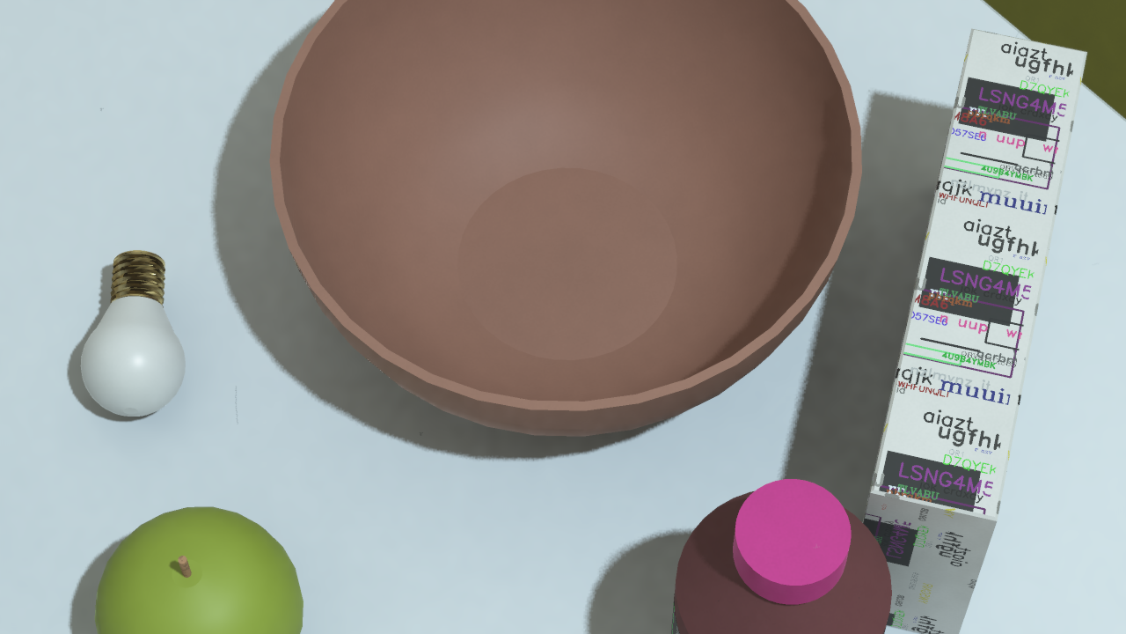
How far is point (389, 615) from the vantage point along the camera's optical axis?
0.812 meters

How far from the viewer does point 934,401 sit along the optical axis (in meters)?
0.742

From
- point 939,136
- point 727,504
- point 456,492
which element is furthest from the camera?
point 939,136

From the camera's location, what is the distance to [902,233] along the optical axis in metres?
0.873

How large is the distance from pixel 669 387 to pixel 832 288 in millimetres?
120

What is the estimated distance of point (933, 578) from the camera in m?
0.770

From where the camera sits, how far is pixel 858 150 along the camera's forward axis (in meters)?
0.799

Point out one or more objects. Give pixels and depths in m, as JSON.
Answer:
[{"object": "bowl", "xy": [566, 196], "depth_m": 0.876}, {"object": "bulb", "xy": [134, 342], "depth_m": 0.820}]

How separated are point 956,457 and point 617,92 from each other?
205mm

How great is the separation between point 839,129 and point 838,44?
100 millimetres

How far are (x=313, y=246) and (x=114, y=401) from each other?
0.078m

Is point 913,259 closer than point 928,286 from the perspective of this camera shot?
No

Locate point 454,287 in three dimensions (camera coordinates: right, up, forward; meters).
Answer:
(-0.035, 0.009, 0.860)

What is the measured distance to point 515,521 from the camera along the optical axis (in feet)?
2.711

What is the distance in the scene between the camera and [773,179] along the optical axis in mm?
852

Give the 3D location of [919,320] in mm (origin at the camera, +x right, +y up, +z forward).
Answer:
(101, -1, 754)

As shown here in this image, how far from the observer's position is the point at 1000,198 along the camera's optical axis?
30.43 inches

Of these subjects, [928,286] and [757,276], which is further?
[757,276]
